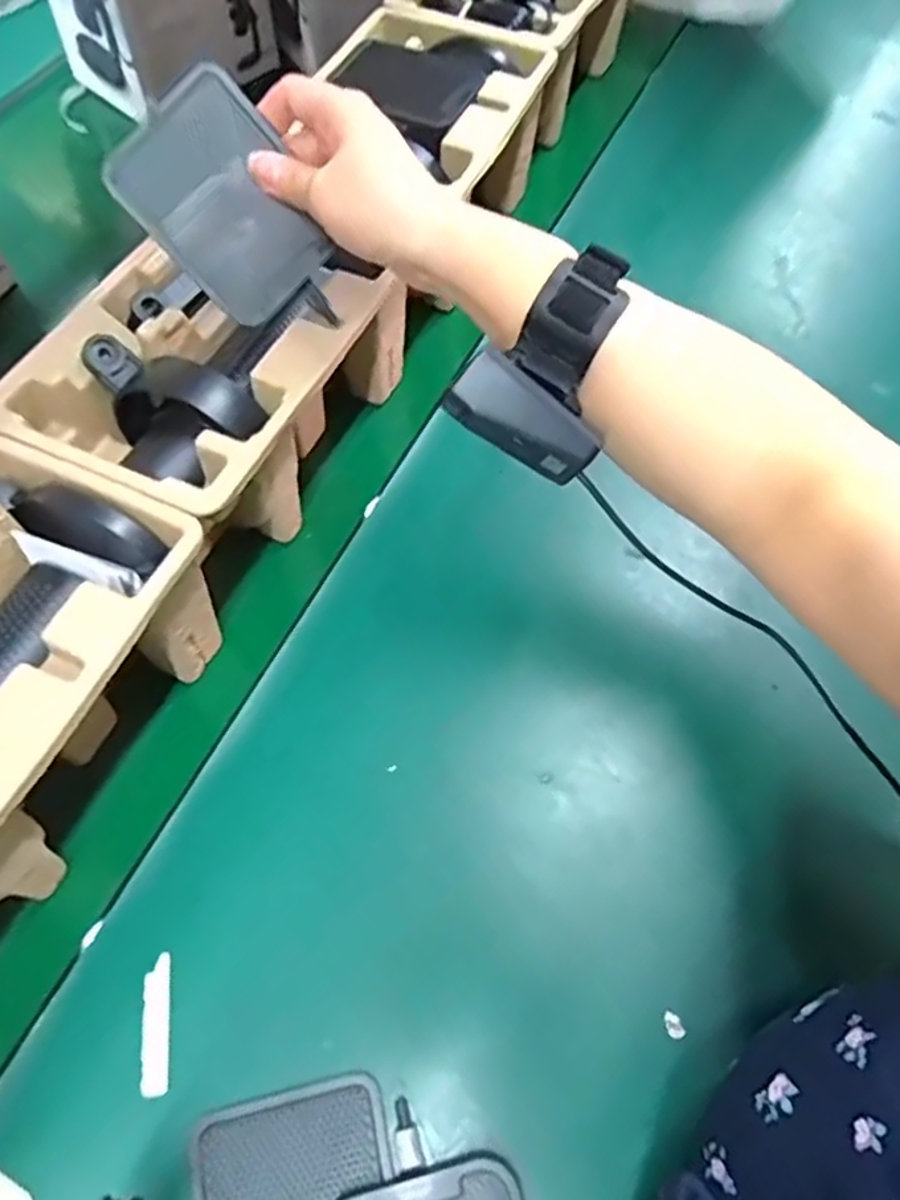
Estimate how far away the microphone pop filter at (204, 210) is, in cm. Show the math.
Endpoints: (151, 112), (314, 285)
Actual span: about 12.1 cm
Apparent span = sqrt((314 - 151)^2 + (285 - 112)^2) = 238 px
Focal length: about 790 px
Distance = focal length * actual span / apparent span = 790 * 12.1 / 238 = 40.2 cm
